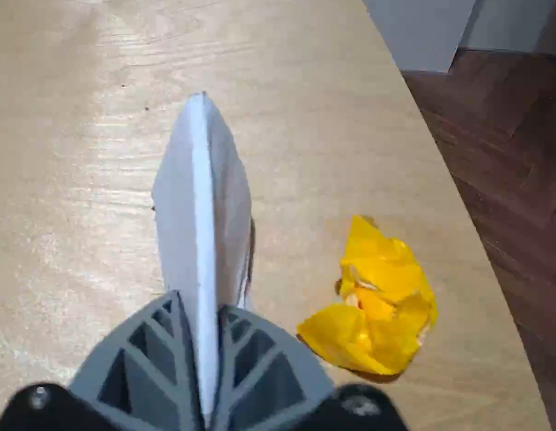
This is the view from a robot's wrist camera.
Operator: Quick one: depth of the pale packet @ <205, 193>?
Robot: Approximately 111 millimeters
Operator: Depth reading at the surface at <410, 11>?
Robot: Approximately 1478 millimeters
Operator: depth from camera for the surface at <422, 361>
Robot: Approximately 145 millimeters
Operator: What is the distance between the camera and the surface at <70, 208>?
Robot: Approximately 167 millimeters
